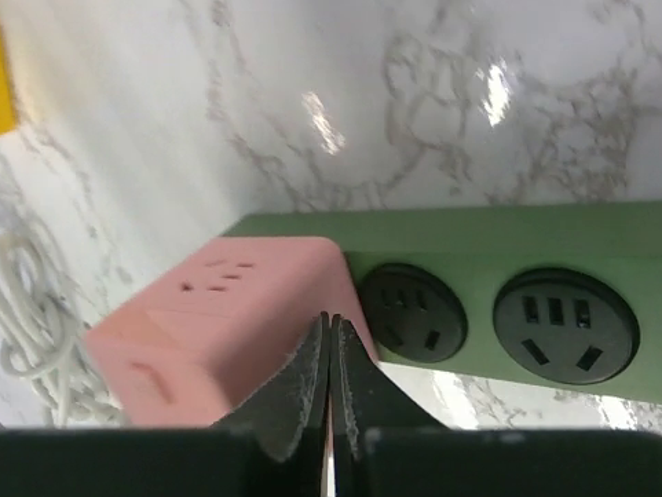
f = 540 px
deeper object, the surface at x=445, y=119 vs the green socket strip seen at x=560, y=238: surface at x=445, y=119
estimated depth of the surface at x=628, y=139 (centimeters): 14
the pink plug seen at x=215, y=322 camera range (centimeters): 14
depth reading for the surface at x=180, y=285 (centimeters): 17
measured distance the green socket strip seen at x=560, y=238 to the pink plug seen at x=215, y=322 (centimeters): 9
